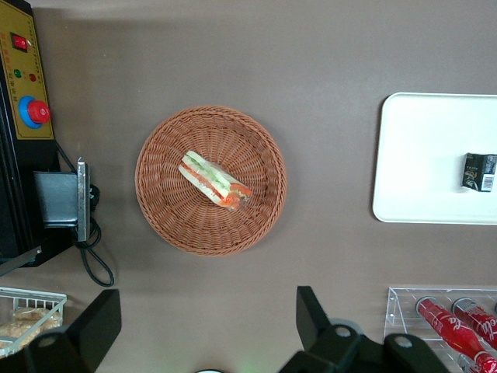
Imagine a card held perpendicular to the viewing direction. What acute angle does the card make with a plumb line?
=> 81 degrees
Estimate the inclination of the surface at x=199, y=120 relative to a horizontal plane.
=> 54 degrees
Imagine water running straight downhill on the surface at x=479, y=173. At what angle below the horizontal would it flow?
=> 78 degrees
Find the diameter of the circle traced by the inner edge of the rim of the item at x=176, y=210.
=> 273 millimetres
